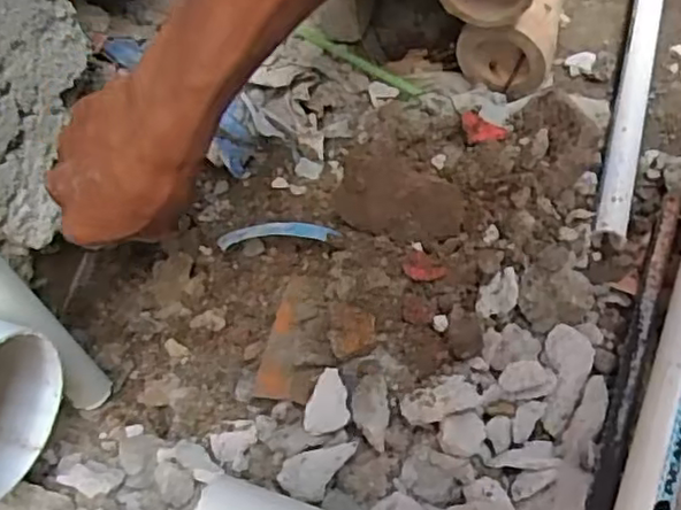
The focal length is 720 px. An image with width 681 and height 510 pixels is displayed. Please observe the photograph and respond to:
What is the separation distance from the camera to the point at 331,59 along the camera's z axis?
571 millimetres

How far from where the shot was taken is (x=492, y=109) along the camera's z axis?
534 millimetres

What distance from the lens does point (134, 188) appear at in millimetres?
370

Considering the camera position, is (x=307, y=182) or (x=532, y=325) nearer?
(x=532, y=325)

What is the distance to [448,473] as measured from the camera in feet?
1.304

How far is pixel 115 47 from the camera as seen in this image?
1.789 ft

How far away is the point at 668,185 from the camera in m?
0.505

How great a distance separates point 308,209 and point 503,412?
20.6cm

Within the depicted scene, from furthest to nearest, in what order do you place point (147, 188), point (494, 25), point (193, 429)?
point (494, 25)
point (193, 429)
point (147, 188)

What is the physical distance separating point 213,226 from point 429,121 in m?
0.182

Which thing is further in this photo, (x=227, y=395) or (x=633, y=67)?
(x=633, y=67)

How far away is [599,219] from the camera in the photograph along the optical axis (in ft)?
1.553

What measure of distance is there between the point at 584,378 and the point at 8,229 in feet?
1.194

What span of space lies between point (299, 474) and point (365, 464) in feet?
0.124

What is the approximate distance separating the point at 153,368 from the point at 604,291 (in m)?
0.304

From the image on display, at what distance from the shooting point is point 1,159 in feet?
1.422

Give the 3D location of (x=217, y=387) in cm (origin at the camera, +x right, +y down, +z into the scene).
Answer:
(-8.0, 8.7, 47.1)

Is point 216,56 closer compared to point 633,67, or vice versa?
point 216,56

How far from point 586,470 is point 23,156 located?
1.248 ft

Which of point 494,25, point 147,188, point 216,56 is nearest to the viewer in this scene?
point 216,56

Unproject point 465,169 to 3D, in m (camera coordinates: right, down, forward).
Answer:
(0.084, -0.058, 0.482)

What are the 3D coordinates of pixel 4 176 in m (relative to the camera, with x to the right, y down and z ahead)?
(-0.205, -0.048, 0.437)

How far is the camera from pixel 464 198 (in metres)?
0.480
